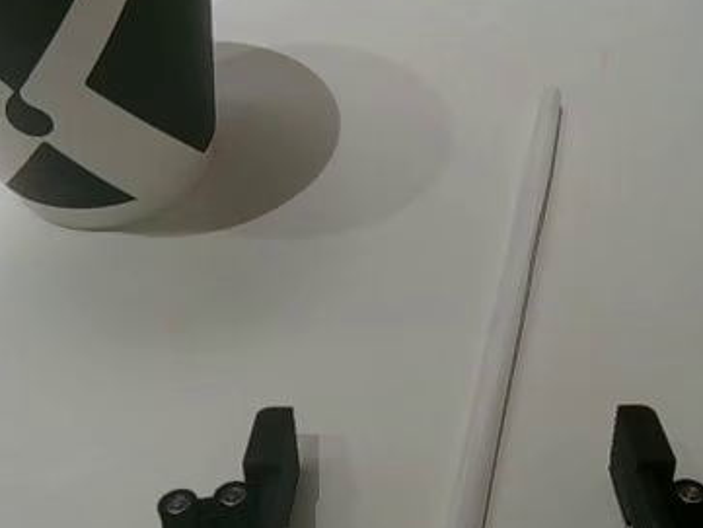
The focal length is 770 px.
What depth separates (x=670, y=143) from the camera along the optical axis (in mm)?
254

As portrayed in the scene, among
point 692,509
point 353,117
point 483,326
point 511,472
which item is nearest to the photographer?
point 692,509

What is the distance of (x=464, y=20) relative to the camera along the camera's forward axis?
29.9 cm

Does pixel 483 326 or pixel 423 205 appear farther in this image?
pixel 423 205

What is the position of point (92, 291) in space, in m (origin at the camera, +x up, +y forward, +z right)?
(-0.008, 0.215, -0.071)

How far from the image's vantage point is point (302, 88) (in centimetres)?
27.2

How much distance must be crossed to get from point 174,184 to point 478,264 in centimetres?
9.1

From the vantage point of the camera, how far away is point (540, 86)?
0.27m

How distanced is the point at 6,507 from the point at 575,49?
241 mm

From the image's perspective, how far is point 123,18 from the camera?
6.75 inches

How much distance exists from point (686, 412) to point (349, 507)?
0.290ft

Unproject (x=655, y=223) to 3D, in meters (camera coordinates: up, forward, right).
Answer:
(0.013, 0.230, 0.094)

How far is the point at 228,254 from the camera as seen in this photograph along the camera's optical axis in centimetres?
22.4

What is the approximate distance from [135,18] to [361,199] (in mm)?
89

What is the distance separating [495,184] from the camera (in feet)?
0.79

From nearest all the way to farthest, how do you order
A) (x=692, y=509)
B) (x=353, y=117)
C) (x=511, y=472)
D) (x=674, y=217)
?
(x=692, y=509) < (x=511, y=472) < (x=674, y=217) < (x=353, y=117)

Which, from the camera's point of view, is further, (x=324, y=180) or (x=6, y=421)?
(x=324, y=180)

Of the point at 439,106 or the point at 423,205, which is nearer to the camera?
the point at 423,205

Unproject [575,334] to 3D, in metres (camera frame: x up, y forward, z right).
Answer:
(-0.019, 0.204, 0.061)

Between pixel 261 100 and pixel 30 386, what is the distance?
0.12 metres

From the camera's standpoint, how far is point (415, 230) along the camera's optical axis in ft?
0.75

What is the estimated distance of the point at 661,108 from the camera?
0.873ft

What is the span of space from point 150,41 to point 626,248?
143 millimetres
